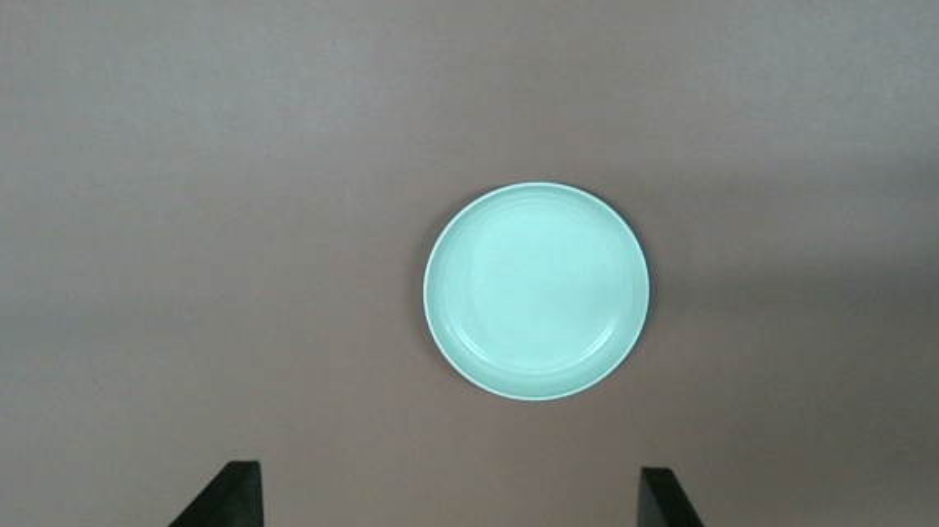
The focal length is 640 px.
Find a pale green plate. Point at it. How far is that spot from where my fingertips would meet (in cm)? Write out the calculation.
Where the fingertips would meet: pixel (452, 498), depth ≈ 16.4 cm
Pale green plate: pixel (537, 274), depth ≈ 58.3 cm
Ahead = object depth - fingertip depth = 58.3 - 16.4 = 41.9 cm
Right of the fingertips ≈ 5.1 cm
Down from the fingertips ≈ -4.7 cm
Total distance = √(ahead² + right² + down²) = √(41.9² + 5.1² + (-4.7)²) = 42.5 cm
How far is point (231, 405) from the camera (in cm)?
61.4
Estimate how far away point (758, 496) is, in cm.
63.2
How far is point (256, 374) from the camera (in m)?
0.608
